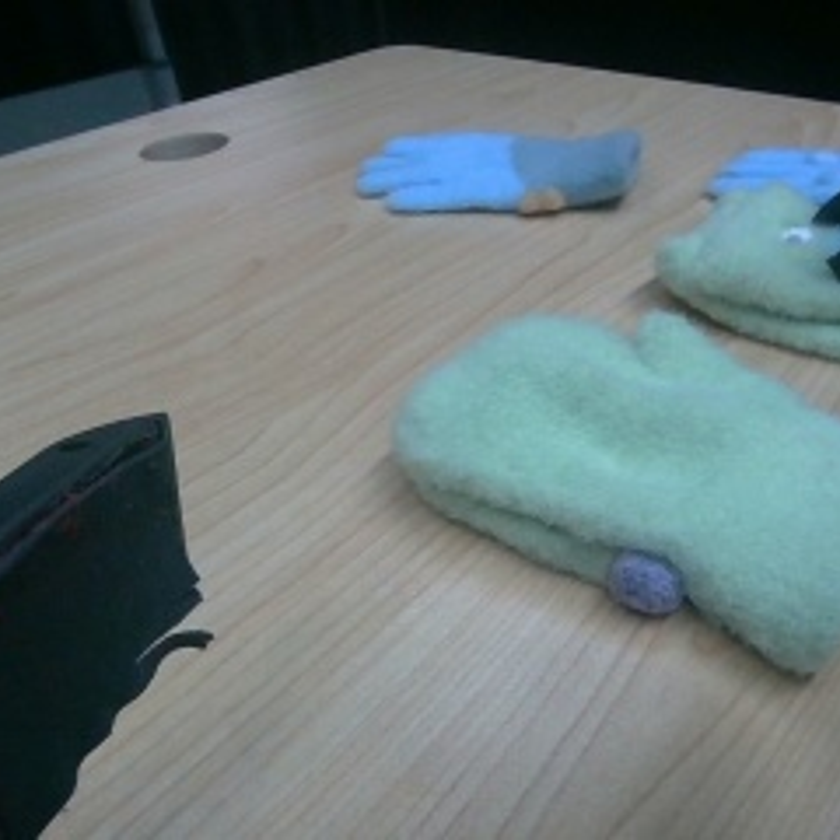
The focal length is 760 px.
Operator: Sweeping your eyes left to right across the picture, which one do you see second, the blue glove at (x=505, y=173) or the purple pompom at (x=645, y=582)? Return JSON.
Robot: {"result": "the purple pompom"}
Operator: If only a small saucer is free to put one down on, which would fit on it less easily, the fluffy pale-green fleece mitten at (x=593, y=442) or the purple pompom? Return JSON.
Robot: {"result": "the fluffy pale-green fleece mitten"}
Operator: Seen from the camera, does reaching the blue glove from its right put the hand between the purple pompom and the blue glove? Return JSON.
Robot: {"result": "yes"}
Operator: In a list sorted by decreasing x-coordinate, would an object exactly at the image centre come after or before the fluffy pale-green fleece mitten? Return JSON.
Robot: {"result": "after"}
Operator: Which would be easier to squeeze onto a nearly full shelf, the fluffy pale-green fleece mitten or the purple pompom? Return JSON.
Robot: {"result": "the purple pompom"}
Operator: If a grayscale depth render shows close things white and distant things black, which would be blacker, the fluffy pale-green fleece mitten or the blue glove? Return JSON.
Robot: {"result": "the blue glove"}
